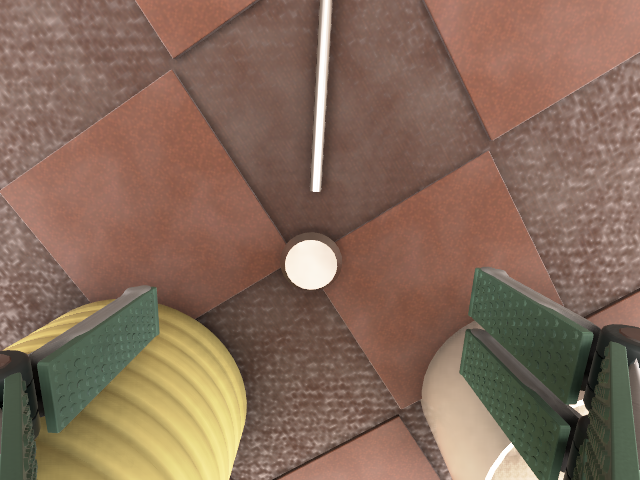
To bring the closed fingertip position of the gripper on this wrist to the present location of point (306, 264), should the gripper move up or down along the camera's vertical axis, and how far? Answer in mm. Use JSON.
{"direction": "up", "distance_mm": 23}

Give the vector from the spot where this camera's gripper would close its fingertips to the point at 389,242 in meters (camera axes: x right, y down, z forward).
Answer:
(0.052, -0.038, 0.062)

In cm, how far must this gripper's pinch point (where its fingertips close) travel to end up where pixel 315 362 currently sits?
10.3

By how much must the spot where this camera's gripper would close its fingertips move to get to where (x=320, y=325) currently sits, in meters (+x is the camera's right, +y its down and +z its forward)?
(0.004, 0.025, 0.080)

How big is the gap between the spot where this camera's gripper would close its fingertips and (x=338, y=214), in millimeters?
86

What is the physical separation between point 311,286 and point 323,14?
170 mm

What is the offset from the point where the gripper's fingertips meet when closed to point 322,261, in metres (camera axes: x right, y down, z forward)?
(0.005, -0.025, 0.056)

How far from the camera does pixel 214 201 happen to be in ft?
0.741

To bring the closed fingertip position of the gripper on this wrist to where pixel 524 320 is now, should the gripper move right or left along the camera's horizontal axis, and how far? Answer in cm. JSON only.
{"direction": "right", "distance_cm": 8.2}

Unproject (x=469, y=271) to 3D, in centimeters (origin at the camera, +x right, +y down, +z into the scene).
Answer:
(10.8, 2.3, 23.9)

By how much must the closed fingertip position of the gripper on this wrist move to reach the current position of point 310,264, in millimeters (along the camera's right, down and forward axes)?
(-3, -23, 56)

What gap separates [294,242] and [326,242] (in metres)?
0.022

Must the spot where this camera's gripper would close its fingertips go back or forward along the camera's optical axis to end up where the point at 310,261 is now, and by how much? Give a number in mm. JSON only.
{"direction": "forward", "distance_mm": 56}

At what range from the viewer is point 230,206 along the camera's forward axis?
22.7 cm

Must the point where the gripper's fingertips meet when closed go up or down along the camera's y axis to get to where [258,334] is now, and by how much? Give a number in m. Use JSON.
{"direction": "down", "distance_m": 0.032}

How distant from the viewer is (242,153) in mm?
223

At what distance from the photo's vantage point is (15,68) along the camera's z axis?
21.0cm

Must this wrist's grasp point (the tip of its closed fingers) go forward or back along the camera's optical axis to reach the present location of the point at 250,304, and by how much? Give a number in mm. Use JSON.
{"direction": "forward", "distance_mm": 76}

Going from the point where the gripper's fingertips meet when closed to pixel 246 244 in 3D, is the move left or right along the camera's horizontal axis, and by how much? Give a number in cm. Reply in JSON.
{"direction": "left", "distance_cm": 4.9}
